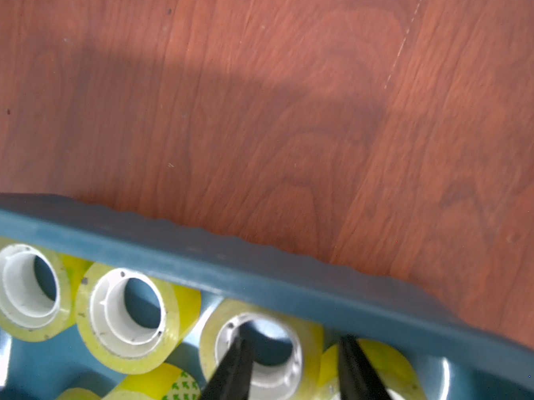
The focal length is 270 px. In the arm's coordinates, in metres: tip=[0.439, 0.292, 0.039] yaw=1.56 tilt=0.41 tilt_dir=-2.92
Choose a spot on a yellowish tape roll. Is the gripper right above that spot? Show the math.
Yellowish tape roll: pixel (283, 385)
Spot straight below the gripper: (302, 350)
Offset right in the picture ≈ -0.008 m
Offset up in the picture ≈ -0.017 m
Picture right, in the arm's axes = (cos(yaw), sin(yaw)) = (cos(1.56), sin(1.56)) = (0.011, 1.000)
Picture up, in the arm's axes = (-sin(yaw), cos(yaw)) = (-1.000, 0.011)
Move = offset right × picture right + offset up × picture up = -0.008 × (0.011, 1.000) + (-0.017) × (-1.000, 0.011) = (0.017, -0.008) m
Goal = tip + move = (0.439, 0.292) + (0.017, -0.008) = (0.456, 0.284) m
Distance to move = √(0.017² + (-0.008)²) = 0.019 m
Lined up (within 0.02 m)? 0.019 < 0.02, so yes
